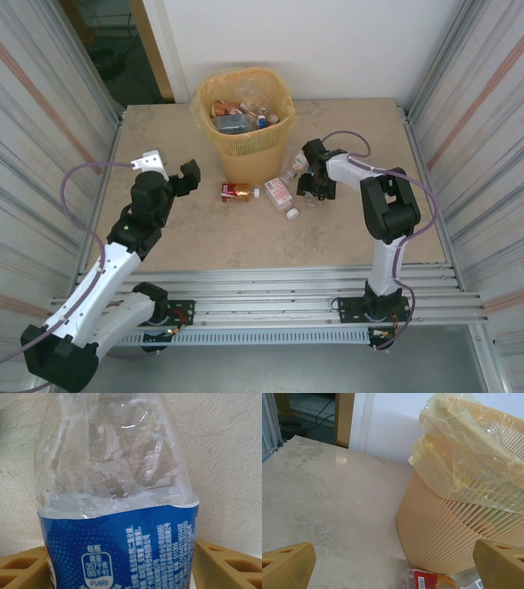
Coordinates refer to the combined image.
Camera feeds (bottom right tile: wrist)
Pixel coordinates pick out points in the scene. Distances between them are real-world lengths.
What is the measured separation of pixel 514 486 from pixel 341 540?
0.329 meters

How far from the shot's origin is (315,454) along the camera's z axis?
535 millimetres

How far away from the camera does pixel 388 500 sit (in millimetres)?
482

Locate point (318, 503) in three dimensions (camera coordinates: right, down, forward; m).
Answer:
(-0.185, 0.034, 0.408)

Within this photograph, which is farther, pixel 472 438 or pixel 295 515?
pixel 295 515

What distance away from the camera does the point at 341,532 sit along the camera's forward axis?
0.369 meters

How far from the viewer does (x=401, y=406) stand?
526 mm

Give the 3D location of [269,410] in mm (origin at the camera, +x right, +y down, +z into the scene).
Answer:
(-369, -241, 478)

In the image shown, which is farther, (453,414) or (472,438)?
(453,414)

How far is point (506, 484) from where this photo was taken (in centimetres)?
14.9

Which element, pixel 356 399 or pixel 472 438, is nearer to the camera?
pixel 472 438

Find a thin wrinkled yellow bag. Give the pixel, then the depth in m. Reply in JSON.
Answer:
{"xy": [459, 454], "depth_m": 0.175}

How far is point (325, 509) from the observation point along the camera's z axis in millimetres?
399

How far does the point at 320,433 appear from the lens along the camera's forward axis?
2.050 metres

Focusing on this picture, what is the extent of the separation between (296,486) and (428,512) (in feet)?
1.168

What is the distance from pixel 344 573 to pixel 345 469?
0.323 metres

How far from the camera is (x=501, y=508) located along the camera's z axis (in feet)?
0.538

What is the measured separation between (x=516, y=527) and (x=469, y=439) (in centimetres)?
11.8
